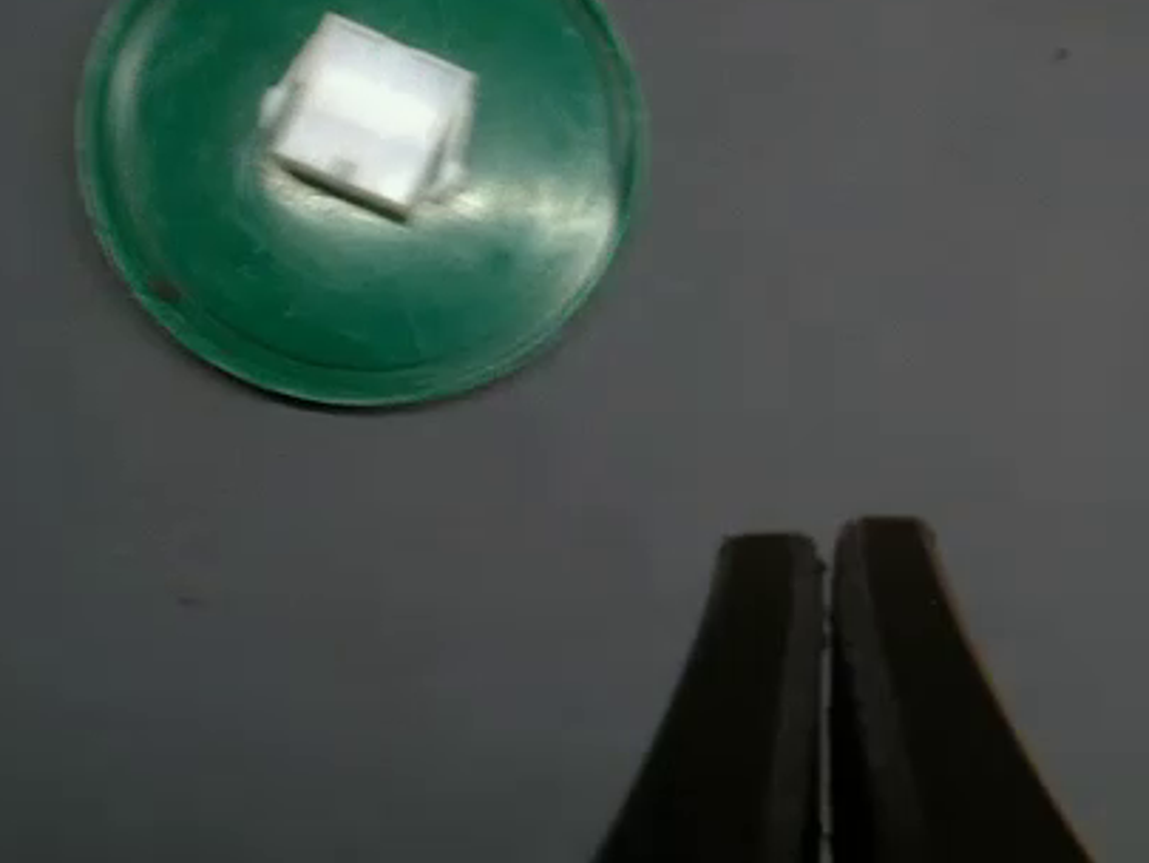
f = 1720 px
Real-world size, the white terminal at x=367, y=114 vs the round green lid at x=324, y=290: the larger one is the round green lid.
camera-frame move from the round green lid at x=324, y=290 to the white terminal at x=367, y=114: 6mm right, 28mm up and 5mm forward
